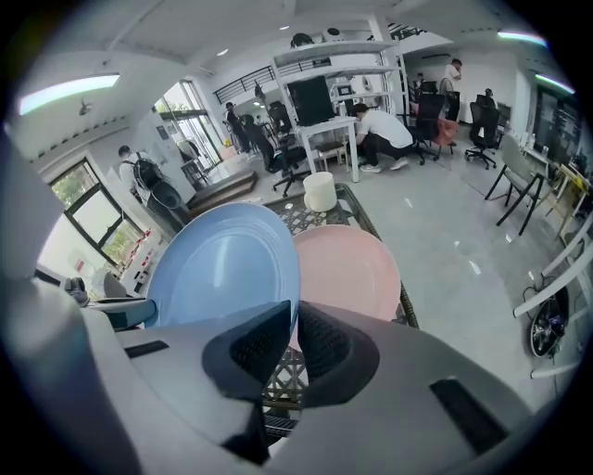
[request] distance from camera to the blue plate near (x=222, y=260) in m?
[reply] 0.153 m
[request] distance from camera to the cream cup near (x=319, y=190) in m?
[reply] 0.350 m
[request] distance from camera to the pink plate near (x=352, y=270) in m?
[reply] 0.253 m
[request] distance from camera to the surface at (x=184, y=269) in m?
[reply] 0.153 m
[request] distance from camera to the surface at (x=256, y=294) in m?
[reply] 0.132 m
[request] distance from camera to the surface at (x=402, y=162) in m?
[reply] 1.396 m
